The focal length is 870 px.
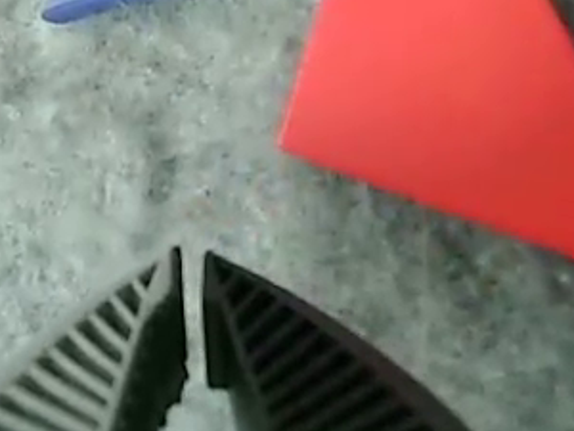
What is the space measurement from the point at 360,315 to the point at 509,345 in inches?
0.84

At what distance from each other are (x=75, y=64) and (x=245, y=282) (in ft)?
0.18

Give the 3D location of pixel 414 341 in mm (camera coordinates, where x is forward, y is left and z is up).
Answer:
(130, -18, -18)

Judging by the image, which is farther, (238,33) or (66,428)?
(238,33)

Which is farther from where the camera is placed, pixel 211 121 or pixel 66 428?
pixel 211 121

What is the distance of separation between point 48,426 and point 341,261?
54 mm

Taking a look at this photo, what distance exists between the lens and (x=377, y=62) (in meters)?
0.12

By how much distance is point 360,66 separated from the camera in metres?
0.12

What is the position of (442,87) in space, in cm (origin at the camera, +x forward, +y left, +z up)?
(11.9, -2.1, 1.8)

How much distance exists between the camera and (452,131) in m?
0.12

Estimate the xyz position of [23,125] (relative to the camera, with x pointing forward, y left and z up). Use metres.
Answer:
(0.150, 0.046, 0.016)

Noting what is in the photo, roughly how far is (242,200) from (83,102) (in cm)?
3.3

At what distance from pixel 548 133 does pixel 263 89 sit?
0.04 meters

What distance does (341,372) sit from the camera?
10.1 cm

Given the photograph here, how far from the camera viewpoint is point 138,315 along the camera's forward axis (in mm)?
110

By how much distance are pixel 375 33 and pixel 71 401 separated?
0.06 m

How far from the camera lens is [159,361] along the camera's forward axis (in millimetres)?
110

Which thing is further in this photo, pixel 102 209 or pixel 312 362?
pixel 102 209

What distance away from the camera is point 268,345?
0.350 feet

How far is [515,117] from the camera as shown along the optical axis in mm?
116

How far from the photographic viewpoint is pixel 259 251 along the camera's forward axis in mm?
137
